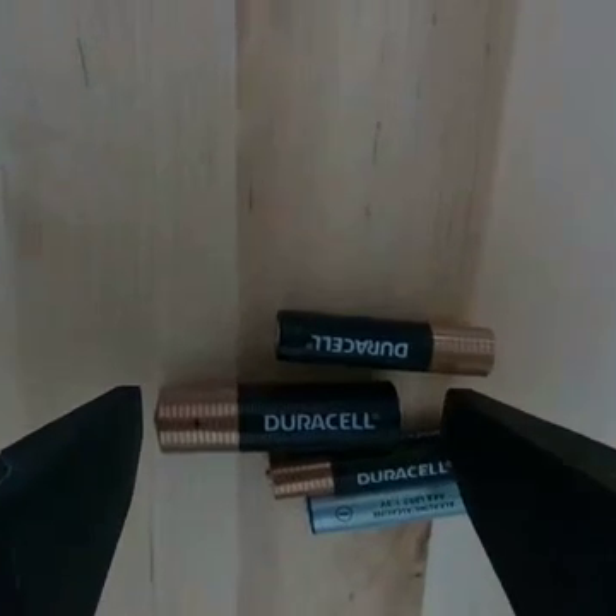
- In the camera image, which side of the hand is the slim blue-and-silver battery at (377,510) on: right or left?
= right
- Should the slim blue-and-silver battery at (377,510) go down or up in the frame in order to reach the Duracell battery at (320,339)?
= up
